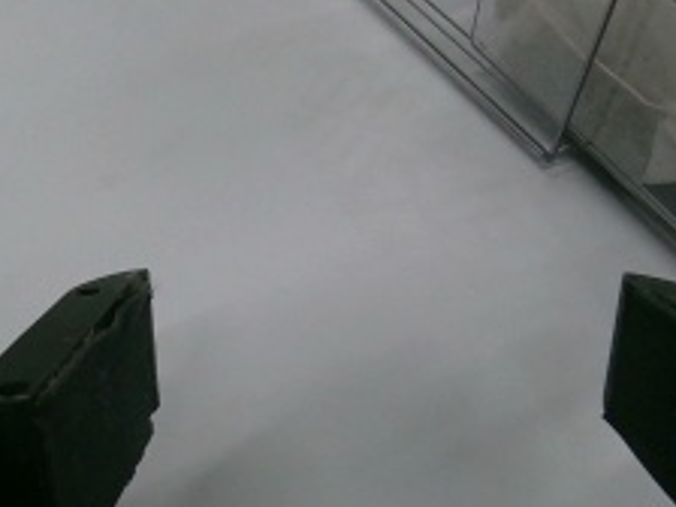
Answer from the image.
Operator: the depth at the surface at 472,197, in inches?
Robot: about 6.2 inches
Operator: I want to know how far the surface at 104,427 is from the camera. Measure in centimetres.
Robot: about 7.4 centimetres
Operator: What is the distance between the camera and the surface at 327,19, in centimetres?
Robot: about 20.2 centimetres
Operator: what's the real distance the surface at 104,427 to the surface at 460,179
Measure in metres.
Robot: about 0.111 metres
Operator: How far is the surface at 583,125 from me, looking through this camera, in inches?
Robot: about 6.2 inches
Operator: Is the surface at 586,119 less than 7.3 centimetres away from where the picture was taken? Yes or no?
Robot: no
